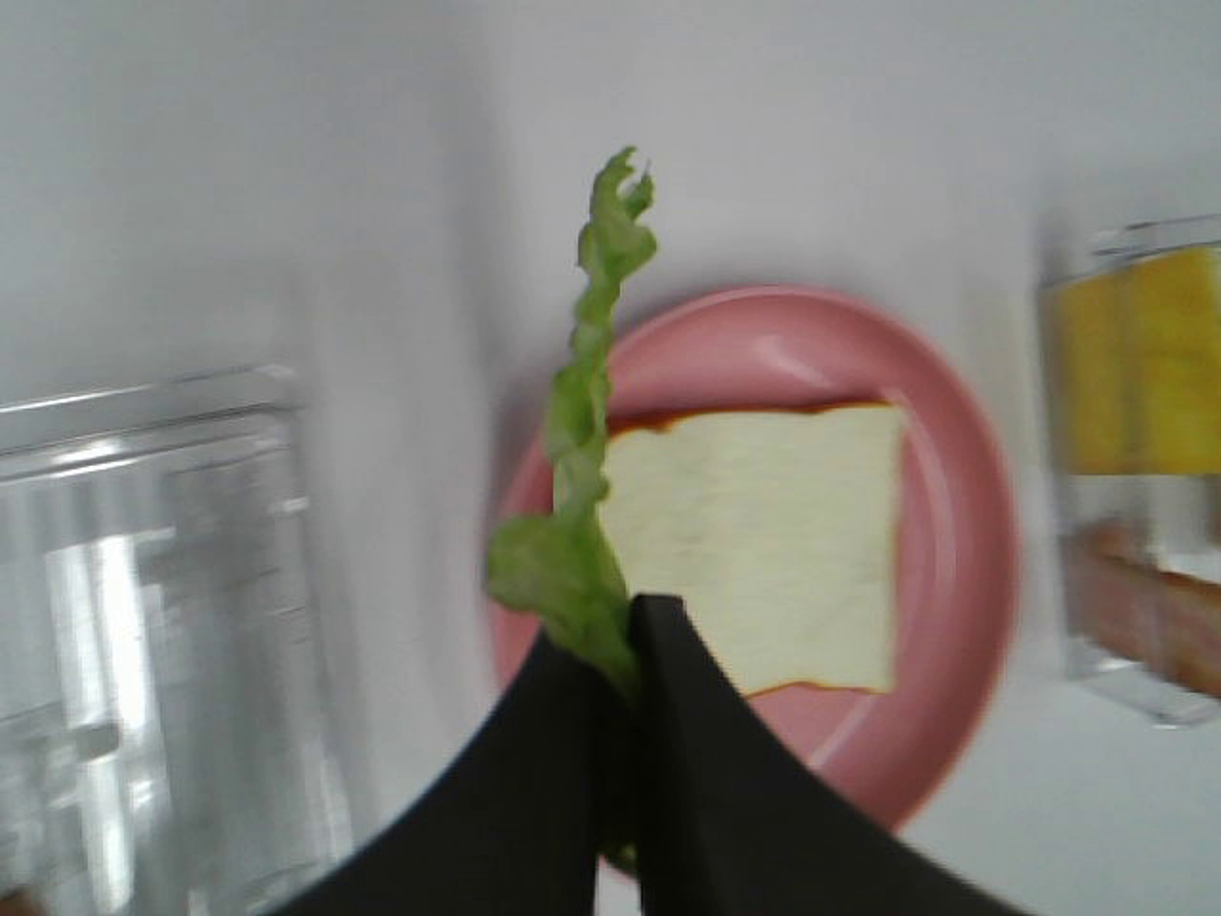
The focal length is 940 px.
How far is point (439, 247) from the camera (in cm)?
31.9
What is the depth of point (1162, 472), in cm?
35.4
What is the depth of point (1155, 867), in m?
0.43
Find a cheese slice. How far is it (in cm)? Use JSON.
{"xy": [756, 516], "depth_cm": 32.8}
